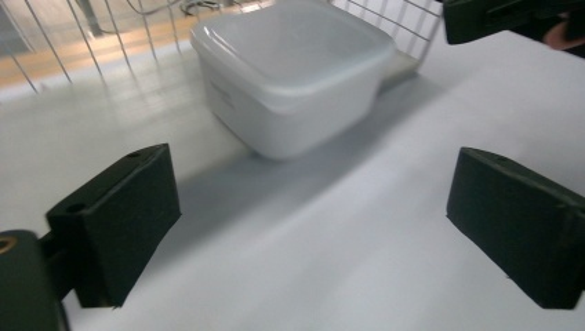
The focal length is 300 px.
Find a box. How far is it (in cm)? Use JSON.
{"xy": [293, 76], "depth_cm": 17.3}
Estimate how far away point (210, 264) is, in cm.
17.8
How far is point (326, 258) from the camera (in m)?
0.19
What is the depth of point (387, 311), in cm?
16.9
